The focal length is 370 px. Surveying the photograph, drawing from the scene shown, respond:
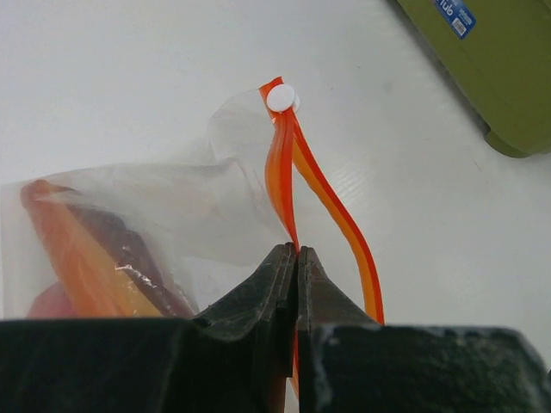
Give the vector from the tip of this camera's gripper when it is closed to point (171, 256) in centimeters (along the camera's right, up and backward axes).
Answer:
(-9.6, -2.4, -17.4)

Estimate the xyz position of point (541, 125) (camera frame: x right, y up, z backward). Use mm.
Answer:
(275, 84, -360)

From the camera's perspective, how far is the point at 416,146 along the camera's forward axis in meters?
0.413

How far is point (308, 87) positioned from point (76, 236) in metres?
0.269

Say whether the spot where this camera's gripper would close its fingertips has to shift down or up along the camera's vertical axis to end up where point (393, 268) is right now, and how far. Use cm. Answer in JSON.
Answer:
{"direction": "down", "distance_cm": 4.3}

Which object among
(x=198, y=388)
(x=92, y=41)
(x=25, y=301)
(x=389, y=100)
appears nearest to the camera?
(x=198, y=388)

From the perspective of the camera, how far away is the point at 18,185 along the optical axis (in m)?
0.328

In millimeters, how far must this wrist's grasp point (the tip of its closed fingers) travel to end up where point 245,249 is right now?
188

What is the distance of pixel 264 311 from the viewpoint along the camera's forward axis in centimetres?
8.3

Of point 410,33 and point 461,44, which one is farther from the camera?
point 410,33

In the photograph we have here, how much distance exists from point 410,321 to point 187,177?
24.9 centimetres

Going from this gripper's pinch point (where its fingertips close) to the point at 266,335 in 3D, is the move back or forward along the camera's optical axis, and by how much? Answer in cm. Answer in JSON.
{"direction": "back", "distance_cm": 7.9}

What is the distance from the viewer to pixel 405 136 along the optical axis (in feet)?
1.361

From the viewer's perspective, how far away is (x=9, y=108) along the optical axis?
0.348 m

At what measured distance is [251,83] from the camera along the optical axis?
1.317 ft

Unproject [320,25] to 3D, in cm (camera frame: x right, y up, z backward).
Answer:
(5.5, 21.6, -44.4)

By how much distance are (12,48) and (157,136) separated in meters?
0.153

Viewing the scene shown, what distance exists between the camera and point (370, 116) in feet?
1.360

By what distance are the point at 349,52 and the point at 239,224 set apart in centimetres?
25.4

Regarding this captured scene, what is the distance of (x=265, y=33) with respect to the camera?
0.426 meters

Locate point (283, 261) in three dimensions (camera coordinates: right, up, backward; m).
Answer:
(0.003, -0.018, -0.124)

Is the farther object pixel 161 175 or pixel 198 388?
pixel 161 175

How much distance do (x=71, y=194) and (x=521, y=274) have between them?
0.450 m

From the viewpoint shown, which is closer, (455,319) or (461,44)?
(455,319)

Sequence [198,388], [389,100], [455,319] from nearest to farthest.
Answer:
1. [198,388]
2. [455,319]
3. [389,100]

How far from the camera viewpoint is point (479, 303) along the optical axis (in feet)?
1.203

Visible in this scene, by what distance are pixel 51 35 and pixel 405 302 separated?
42.8cm
